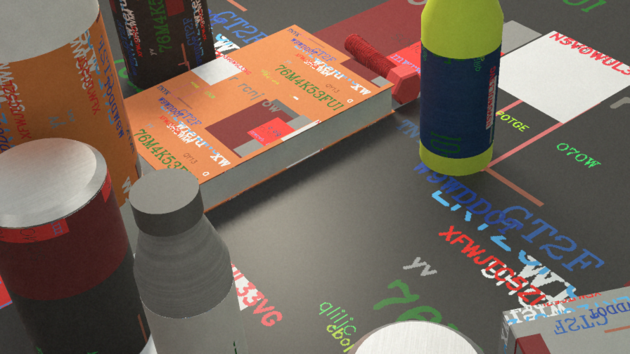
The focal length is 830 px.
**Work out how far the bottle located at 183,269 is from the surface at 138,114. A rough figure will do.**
about 27 centimeters

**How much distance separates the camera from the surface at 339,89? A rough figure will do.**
about 61 centimeters

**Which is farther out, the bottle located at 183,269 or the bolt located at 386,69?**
the bolt

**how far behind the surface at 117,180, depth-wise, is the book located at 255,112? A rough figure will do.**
about 10 centimeters

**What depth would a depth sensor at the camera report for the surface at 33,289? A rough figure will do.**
about 40 centimeters

